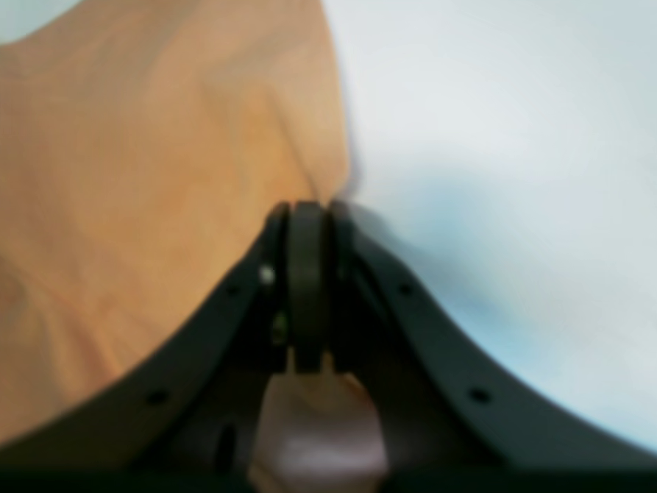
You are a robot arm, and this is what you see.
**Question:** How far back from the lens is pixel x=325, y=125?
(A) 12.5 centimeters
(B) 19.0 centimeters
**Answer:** A

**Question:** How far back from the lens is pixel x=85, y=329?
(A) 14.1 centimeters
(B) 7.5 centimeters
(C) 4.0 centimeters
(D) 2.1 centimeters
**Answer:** A

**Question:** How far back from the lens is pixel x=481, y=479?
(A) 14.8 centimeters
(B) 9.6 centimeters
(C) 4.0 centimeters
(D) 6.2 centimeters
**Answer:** C

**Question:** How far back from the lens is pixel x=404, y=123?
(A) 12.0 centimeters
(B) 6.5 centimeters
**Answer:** A

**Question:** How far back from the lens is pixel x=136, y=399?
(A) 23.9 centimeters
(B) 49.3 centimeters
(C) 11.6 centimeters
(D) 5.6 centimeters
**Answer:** D

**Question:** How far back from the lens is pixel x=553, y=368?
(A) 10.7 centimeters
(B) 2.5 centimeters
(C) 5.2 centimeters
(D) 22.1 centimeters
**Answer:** A

